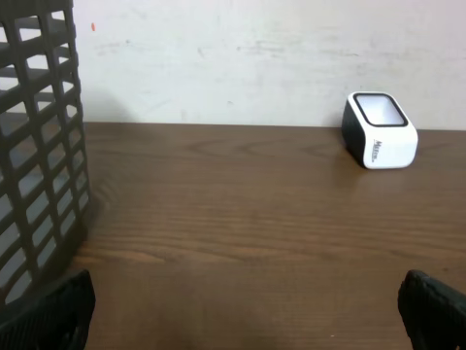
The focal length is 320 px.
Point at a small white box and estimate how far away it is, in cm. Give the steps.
Pixel: (381, 136)
Edges: (342, 130), (416, 130)
Apparent size = 416 - 342 = 74 px
Physical size ≈ 11.4 cm
Depth = focal length × physical size / apparent size = 320 × 11.4 / 74 = 49.3 cm
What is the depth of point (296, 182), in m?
0.451
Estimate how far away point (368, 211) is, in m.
0.401
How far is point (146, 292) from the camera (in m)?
0.286
